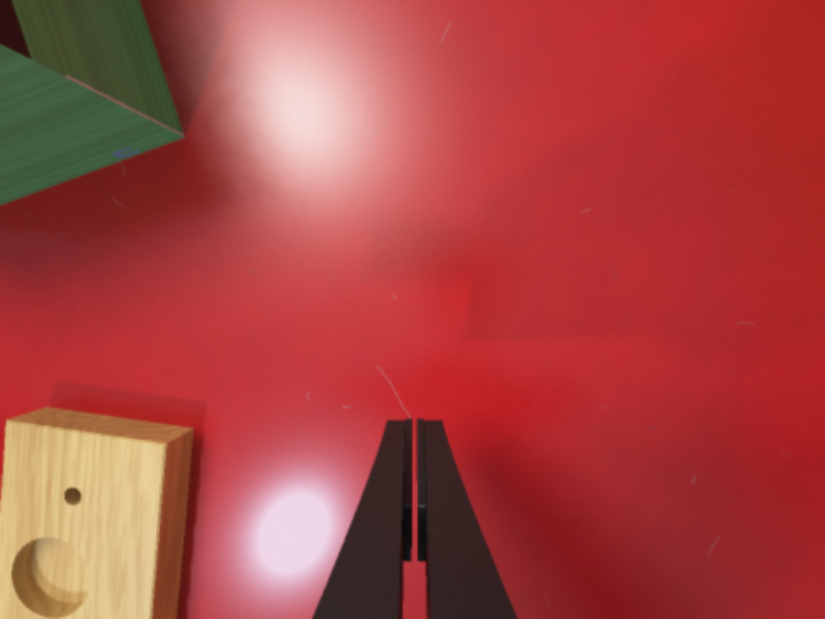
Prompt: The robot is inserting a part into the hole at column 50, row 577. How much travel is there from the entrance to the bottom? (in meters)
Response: Approximately 0.007 m.

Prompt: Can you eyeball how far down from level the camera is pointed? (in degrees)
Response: Approximately 84 degrees.

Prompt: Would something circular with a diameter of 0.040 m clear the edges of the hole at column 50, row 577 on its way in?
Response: No.

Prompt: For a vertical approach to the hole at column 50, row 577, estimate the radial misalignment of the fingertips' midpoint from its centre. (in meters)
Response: Approximately 0.119 m.

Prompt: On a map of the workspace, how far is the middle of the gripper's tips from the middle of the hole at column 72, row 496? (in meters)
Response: Approximately 0.104 m.

